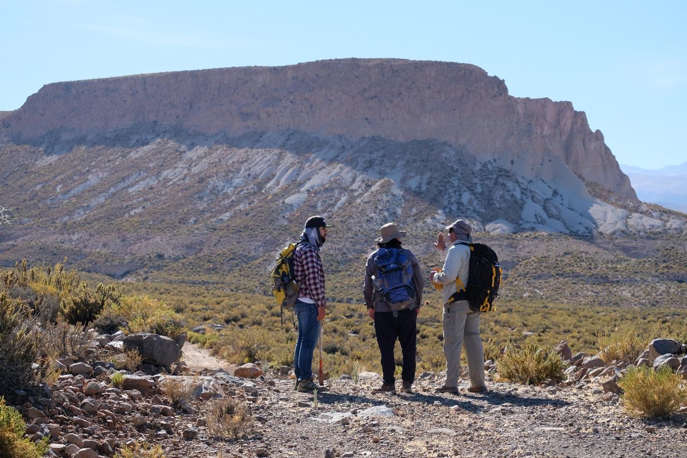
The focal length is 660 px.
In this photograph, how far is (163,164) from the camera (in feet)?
197

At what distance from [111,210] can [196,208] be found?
7518mm

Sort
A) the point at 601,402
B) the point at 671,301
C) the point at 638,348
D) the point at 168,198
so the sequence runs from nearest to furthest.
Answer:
1. the point at 601,402
2. the point at 638,348
3. the point at 671,301
4. the point at 168,198

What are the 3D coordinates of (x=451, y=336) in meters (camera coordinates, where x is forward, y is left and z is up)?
(7.36, -1.21, -1.21)

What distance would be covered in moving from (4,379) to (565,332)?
17784mm

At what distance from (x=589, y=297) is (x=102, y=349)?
1243 inches

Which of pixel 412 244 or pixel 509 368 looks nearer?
pixel 509 368

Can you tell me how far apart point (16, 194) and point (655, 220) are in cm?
5513

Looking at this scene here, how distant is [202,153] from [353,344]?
48.3 m

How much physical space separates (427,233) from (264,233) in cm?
1138

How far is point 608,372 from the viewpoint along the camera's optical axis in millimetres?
7383

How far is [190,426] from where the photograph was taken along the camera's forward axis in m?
5.66

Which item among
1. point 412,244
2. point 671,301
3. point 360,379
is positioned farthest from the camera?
point 412,244

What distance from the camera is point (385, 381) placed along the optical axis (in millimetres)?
7668

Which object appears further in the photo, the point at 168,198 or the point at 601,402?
the point at 168,198

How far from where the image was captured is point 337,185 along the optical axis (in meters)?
52.5

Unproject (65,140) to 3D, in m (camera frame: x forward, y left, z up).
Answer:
(71.00, 30.05, 9.56)

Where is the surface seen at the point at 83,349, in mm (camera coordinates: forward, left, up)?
(7020, 2775, -1288)

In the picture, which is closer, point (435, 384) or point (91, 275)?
point (435, 384)

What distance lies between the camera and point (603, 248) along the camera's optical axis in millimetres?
44031

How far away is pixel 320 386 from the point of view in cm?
782

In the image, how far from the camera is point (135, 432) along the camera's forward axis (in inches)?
204

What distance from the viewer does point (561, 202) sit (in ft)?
175
